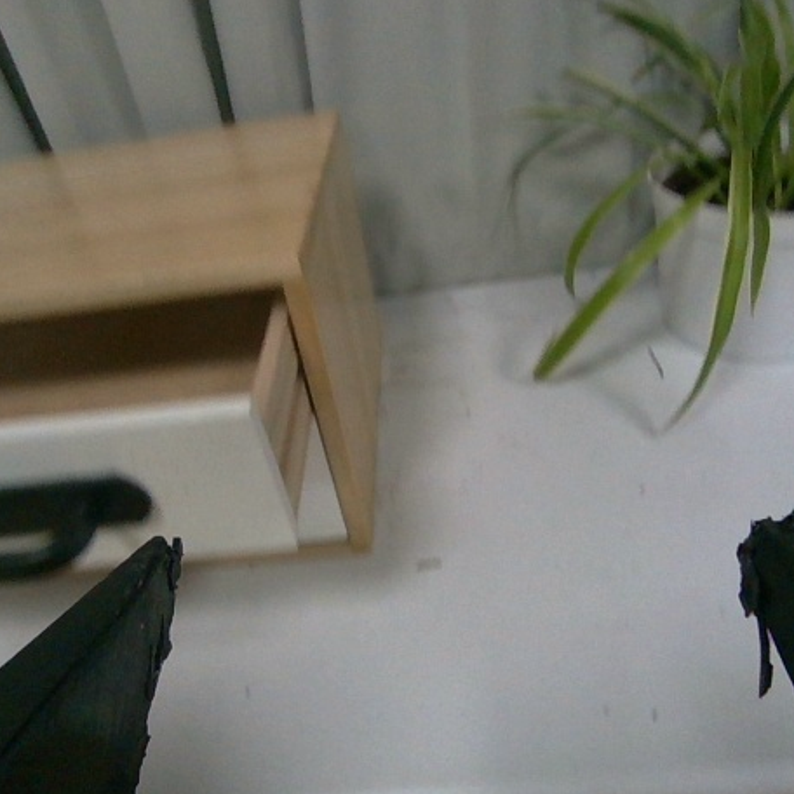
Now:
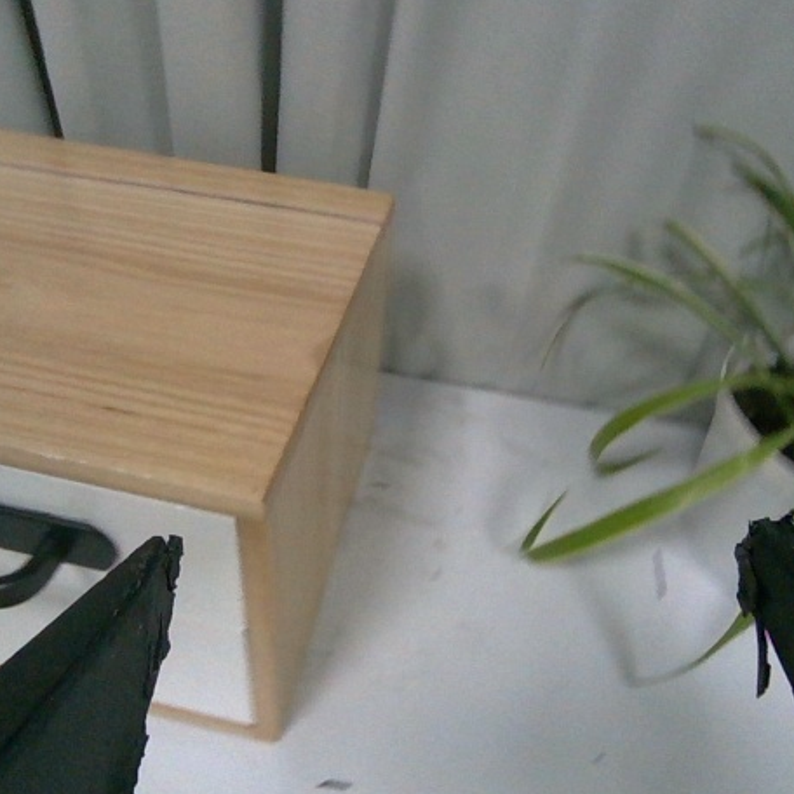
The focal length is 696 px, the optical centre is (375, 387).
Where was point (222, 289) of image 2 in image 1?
[222, 188]
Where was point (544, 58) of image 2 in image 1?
out of view
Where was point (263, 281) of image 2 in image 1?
[252, 176]
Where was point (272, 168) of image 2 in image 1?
[232, 124]
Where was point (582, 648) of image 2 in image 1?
[606, 426]
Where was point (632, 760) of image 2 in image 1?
[671, 484]
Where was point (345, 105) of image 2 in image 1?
[278, 57]
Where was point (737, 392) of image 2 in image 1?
[664, 181]
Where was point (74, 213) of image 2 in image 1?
[89, 187]
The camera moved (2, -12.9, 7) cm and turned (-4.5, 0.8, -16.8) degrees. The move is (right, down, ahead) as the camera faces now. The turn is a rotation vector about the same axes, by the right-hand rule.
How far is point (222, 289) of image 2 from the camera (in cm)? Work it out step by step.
Match in image 1: (222, 188)
Lens distortion: small
With the camera's turn undone = (222, 188) rotated by (4.5, -0.8, 16.8) degrees = (282, 89)
Disparity in y = 89 - 289 = -200 px
Pixels from centre = 89 - 387 = -298 px
Depth = (focal length × move down - pixels from centre × move ahead) / disparity = (696 × (-12.9) - (-298) × 7) / (-200) = (-8978.4 - (-2086)) / (-200) = -6892.4 / (-200) = 34.5 cm
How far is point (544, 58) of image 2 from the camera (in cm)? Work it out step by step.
Match in image 1: out of view, so can't triangulate
Depth by eye ≈ 41.4 cm
